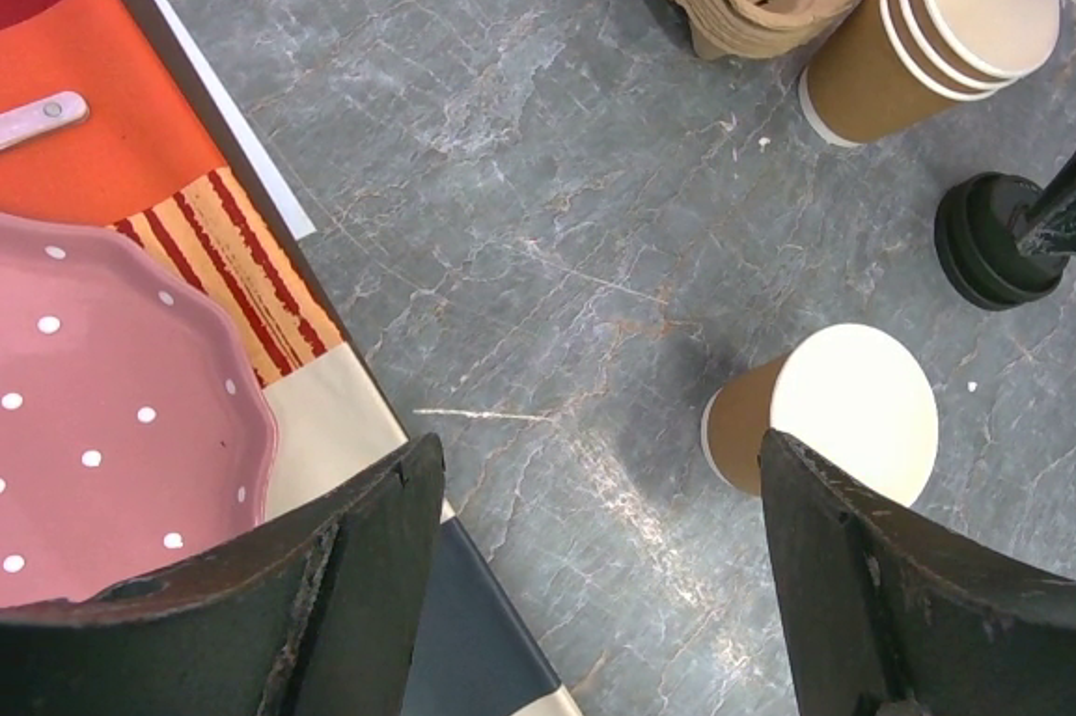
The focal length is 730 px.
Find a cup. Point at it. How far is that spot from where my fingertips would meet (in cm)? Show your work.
Where the fingertips would meet: at (599, 446), depth ≈ 14.9 cm
Cup: at (851, 394), depth ≈ 31.5 cm
Ahead = object depth - fingertip depth = 31.5 - 14.9 = 16.6 cm
Right of the fingertips ≈ 10.7 cm
Down from the fingertips ≈ -0.2 cm
Distance = √(ahead² + right² + down²) = √(16.6² + 10.7² + (-0.2)²) = 19.8 cm
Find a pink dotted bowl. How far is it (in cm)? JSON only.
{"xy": [138, 431], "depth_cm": 29.2}
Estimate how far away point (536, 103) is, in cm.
38.6
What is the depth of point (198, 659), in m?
0.06
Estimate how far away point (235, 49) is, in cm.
33.7
